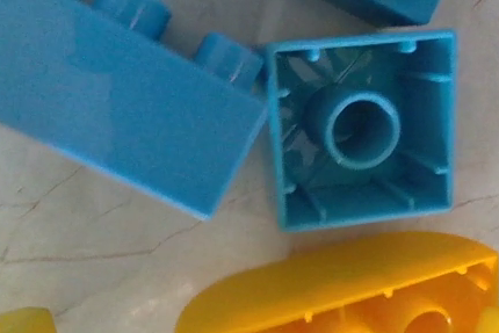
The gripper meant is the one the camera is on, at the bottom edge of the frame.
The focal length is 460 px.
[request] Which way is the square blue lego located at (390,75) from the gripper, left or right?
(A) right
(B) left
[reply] A
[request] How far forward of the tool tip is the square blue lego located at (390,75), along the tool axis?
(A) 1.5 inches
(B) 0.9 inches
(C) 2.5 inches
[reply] B
